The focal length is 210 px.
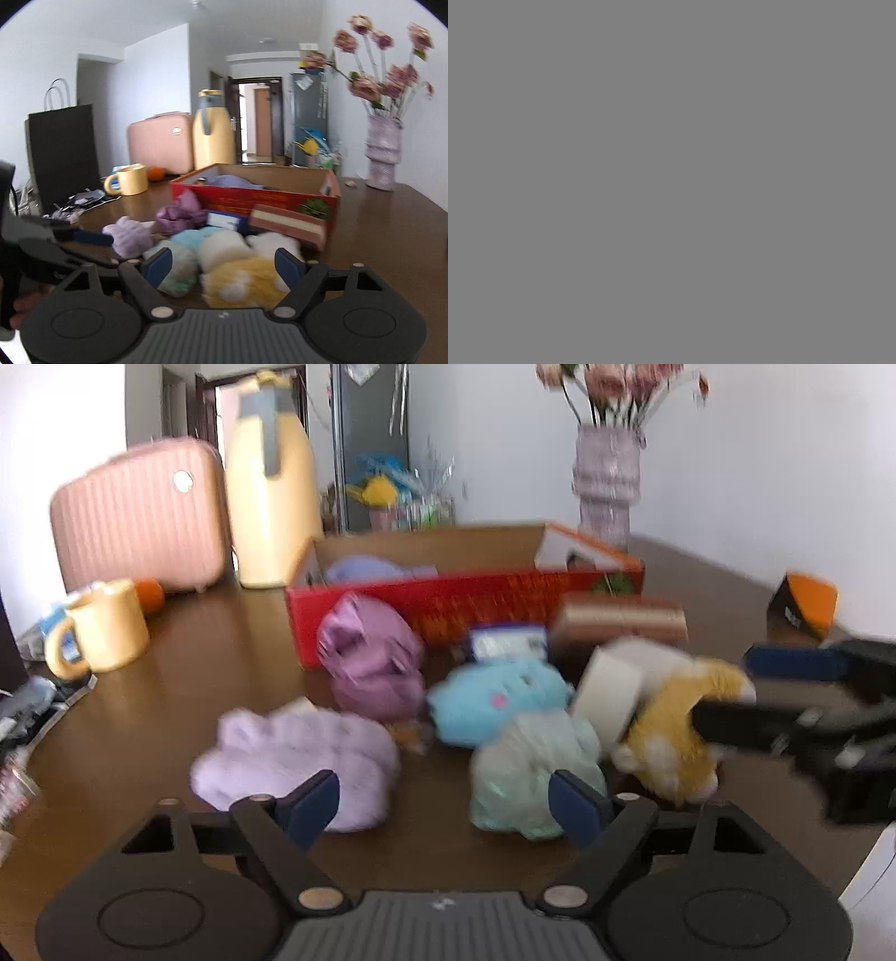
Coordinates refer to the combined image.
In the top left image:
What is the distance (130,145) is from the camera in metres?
0.796

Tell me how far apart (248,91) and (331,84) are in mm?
2926

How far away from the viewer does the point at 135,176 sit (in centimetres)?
60.0

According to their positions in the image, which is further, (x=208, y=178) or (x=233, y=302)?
(x=208, y=178)

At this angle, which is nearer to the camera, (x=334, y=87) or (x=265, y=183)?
(x=265, y=183)

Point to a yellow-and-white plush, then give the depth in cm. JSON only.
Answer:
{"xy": [246, 283], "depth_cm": 17.3}

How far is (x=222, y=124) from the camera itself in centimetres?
65.0

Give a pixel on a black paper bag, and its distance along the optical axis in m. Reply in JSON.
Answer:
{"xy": [62, 157], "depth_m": 0.516}

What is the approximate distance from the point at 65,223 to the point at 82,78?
4.939m

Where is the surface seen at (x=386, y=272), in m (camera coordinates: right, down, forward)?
(0.228, 0.100, 0.213)

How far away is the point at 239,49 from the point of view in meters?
3.599

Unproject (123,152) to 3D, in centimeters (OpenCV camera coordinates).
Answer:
(-186.7, -89.6, 345.8)

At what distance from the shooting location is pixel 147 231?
0.965ft

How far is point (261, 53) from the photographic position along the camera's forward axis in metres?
3.716

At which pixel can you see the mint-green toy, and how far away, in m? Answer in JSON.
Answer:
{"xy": [179, 269], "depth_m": 0.212}

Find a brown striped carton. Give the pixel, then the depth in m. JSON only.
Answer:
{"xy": [288, 224], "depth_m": 0.260}

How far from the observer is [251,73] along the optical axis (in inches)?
166.05

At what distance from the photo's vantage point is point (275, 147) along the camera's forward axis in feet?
15.499

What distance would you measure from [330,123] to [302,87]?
28.49 inches

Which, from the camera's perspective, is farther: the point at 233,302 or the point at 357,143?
the point at 357,143

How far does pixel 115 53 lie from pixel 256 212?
3.981m

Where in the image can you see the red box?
(251, 199)
